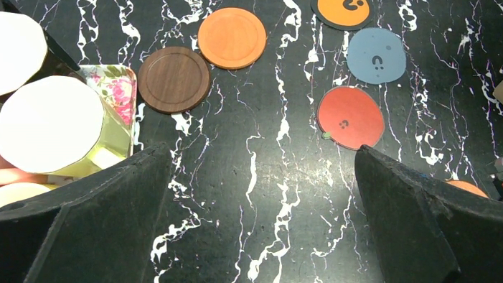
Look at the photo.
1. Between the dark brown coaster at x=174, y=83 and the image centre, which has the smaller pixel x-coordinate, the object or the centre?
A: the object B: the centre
A
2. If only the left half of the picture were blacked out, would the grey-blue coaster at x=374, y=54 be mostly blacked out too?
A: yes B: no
B
